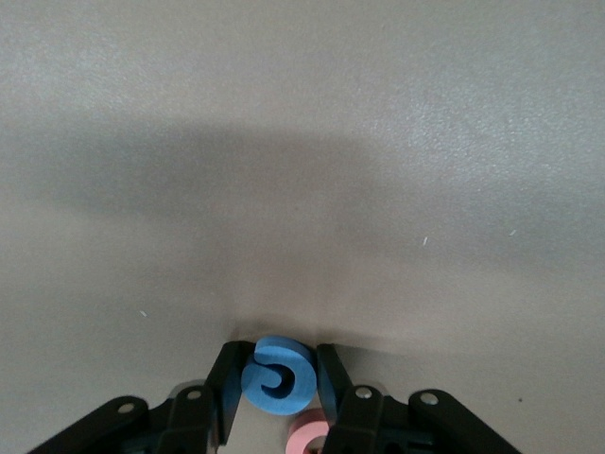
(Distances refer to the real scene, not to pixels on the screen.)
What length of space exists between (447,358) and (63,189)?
0.172 meters

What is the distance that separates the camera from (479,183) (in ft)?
0.446

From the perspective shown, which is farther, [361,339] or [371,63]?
[361,339]

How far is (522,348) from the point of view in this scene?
14.9 cm

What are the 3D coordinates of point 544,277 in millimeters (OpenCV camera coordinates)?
(94, 19, 142)

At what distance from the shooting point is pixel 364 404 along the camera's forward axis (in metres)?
0.109

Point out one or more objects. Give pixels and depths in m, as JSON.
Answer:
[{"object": "pink letter", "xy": [307, 437], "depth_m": 0.154}, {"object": "blue letter", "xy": [277, 376], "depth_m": 0.150}]

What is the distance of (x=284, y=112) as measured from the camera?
5.32 inches

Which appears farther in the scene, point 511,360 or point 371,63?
point 511,360

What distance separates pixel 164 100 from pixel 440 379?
158 mm

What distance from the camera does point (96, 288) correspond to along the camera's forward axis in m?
0.155

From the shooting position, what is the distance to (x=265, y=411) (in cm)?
16.3

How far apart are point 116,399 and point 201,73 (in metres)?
0.113

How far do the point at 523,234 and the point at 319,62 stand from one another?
100mm

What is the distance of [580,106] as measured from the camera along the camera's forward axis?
0.421 ft

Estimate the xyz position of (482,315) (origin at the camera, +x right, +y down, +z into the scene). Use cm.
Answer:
(7.2, 3.5, 14.7)

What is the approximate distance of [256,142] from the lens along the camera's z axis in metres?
0.138

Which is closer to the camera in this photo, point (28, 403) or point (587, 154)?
point (587, 154)
